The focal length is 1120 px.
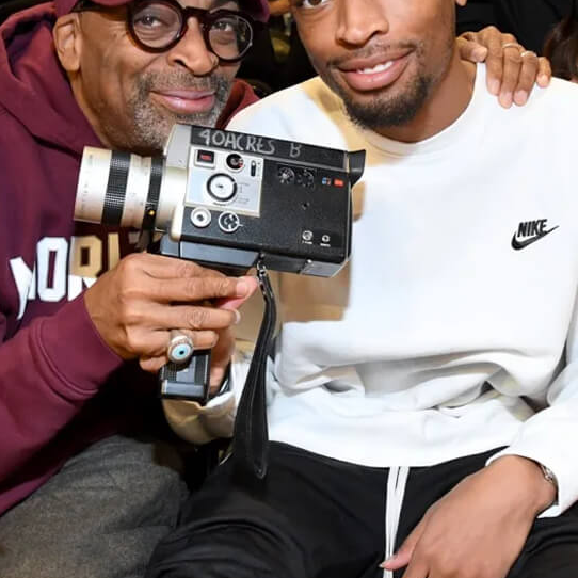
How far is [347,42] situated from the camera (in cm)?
133

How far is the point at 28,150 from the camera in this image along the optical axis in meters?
1.49

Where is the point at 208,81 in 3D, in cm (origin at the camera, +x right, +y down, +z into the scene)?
(-11, -28, 151)

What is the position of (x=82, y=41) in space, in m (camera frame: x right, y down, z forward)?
(-0.29, -0.35, 1.55)

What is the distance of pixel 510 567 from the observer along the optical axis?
4.16 ft

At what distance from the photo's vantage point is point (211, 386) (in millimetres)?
1374

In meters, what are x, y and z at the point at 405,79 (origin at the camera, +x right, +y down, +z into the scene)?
(0.14, -0.26, 1.38)

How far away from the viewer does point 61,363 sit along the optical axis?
127cm

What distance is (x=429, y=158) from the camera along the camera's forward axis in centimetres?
143

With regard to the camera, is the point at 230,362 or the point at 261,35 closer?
the point at 230,362

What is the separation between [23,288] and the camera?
4.83ft

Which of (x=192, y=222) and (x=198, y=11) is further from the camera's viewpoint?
(x=198, y=11)

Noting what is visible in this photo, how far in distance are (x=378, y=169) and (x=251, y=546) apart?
1.66 ft

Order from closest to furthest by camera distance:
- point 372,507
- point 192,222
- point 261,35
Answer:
1. point 192,222
2. point 372,507
3. point 261,35

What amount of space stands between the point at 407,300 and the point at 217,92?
15.4 inches

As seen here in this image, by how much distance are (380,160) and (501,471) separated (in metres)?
0.43

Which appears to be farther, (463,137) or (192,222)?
(463,137)

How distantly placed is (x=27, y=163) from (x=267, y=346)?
454mm

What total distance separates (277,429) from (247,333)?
142 mm

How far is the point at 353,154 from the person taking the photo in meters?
1.22

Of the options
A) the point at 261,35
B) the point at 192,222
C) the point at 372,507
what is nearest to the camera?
the point at 192,222

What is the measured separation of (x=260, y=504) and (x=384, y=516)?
0.16m

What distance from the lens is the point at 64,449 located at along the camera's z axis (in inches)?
59.6
